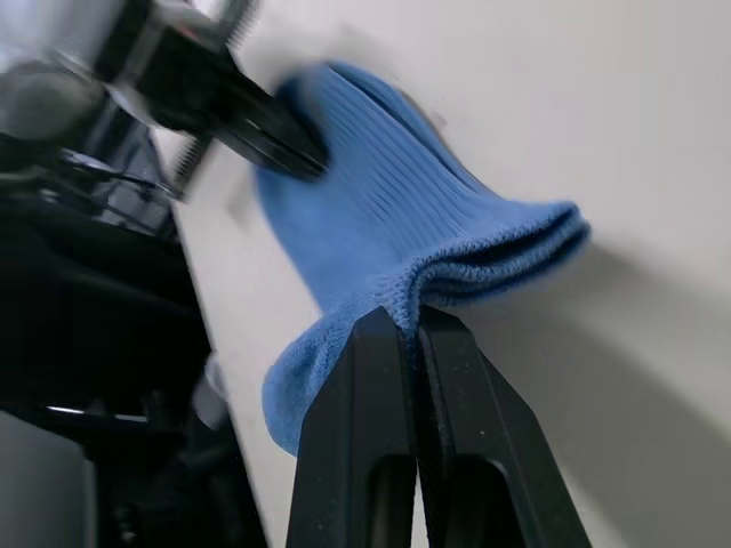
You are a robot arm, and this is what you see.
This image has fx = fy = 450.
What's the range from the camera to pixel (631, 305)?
It's roughly 123 millimeters from the lens.

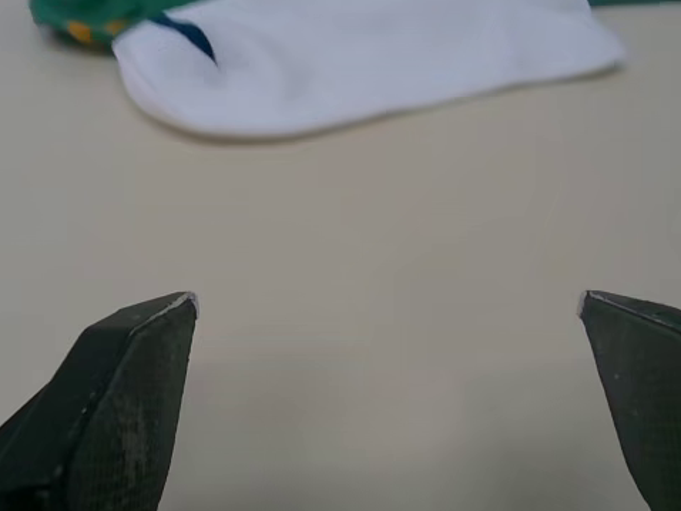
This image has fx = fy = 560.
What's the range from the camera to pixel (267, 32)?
It's roughly 255 millimeters from the lens.

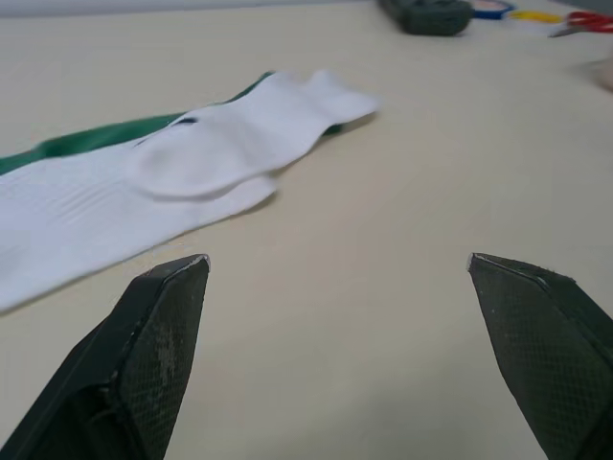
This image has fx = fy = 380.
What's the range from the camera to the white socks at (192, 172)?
It's roughly 233 millimeters from the lens.

